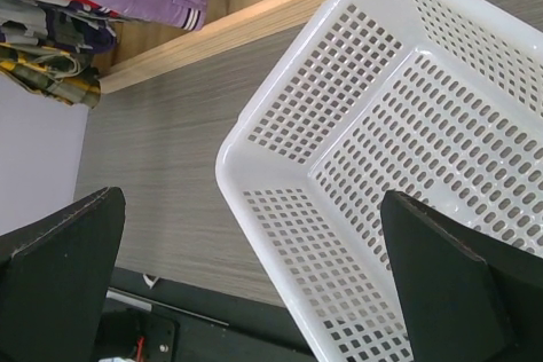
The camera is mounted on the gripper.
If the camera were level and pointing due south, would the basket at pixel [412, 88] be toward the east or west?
West
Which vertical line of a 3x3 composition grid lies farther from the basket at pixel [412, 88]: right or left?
Left
